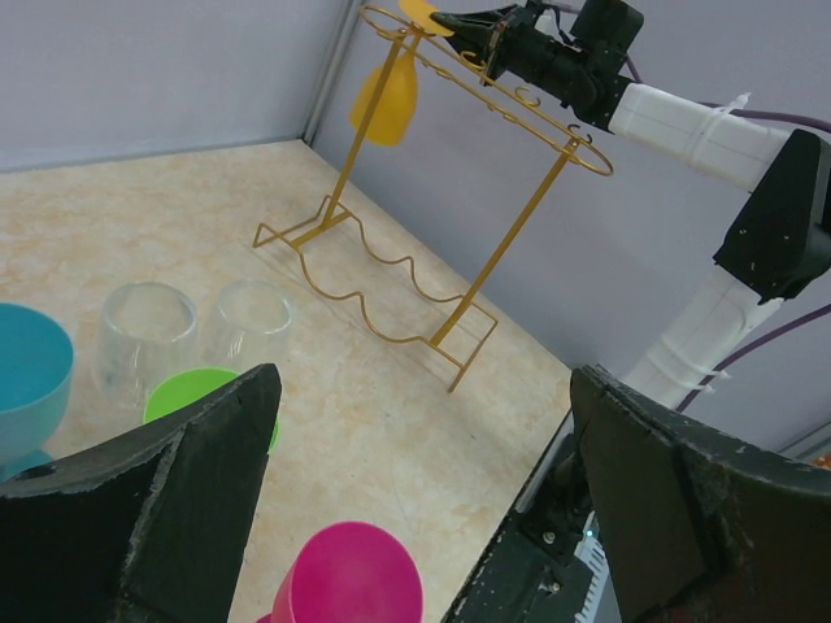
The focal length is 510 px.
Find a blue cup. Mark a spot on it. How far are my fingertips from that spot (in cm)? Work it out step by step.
Where the fingertips would meet: at (425, 377), depth ≈ 14.9 cm
Blue cup: at (26, 370), depth ≈ 33.9 cm
Forward = object depth − fingertip depth = 33.9 − 14.9 = 19.0 cm
Right of the fingertips ≈ -26.8 cm
Down from the fingertips ≈ 2.0 cm
Straight-line distance = √(forward² + right² + down²) = √(19.0² + (-26.8)² + 2.0²) = 32.9 cm
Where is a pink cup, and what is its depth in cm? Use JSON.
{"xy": [352, 576], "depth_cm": 34.4}
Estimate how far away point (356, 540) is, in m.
0.328
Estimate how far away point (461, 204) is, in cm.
93.5
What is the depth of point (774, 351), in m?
0.743
